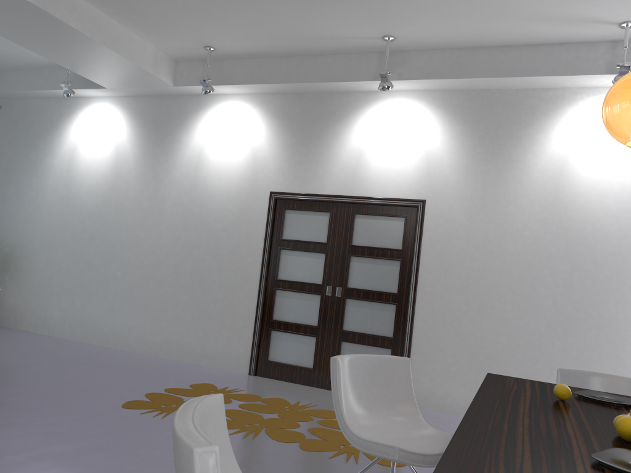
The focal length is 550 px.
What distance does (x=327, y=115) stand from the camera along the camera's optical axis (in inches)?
237

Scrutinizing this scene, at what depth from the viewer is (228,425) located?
160 inches

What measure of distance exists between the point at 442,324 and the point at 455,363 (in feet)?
1.29

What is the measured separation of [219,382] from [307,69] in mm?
3392

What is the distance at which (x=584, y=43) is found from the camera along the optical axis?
4.86 meters

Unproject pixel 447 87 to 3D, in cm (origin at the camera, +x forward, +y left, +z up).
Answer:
(549, -132, 150)

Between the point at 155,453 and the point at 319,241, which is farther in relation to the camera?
the point at 319,241

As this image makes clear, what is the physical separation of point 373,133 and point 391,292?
66.5 inches

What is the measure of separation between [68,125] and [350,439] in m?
6.49

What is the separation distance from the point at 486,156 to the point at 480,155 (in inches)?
2.4

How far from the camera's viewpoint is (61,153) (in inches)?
291

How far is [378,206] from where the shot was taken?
573cm

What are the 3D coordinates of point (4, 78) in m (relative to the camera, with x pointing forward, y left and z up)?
(7.52, 4.28, 2.18)

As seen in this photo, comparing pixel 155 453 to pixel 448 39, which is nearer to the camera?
pixel 155 453

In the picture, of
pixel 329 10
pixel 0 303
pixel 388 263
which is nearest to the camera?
pixel 329 10

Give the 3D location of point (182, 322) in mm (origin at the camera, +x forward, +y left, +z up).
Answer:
(6429, 1570, -1011)

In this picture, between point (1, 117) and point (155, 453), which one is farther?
point (1, 117)

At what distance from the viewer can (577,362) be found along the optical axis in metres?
4.89

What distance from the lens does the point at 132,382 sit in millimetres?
5111

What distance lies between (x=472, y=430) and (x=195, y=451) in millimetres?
872

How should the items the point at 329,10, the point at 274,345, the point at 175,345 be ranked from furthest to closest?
the point at 175,345 → the point at 274,345 → the point at 329,10

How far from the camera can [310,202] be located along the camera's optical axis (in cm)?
601

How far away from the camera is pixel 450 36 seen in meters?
5.02
